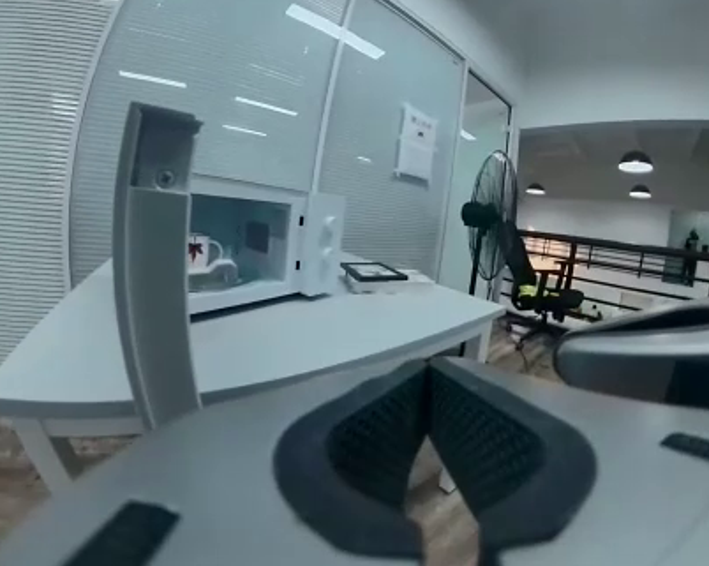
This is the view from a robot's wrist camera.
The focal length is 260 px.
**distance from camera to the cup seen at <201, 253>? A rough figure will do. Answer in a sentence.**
The z-distance from the camera to the cup seen at <201, 253> is 0.5 m.

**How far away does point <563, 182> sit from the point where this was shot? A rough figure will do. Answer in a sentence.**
The picture puts point <563, 182> at a depth of 3.1 m.

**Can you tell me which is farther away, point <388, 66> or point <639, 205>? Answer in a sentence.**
Depth comparison of point <388, 66> and point <639, 205>: the farther is point <639, 205>.

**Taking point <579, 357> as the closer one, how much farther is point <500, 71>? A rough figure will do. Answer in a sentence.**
Taking point <579, 357> as the reference, point <500, 71> is farther away by 1.7 m.

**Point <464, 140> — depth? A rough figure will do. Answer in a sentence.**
From where the picture was taken, point <464, 140> is about 1.8 m away.

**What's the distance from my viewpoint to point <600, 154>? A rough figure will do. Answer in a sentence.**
Point <600, 154> sits 2.5 m from the camera.

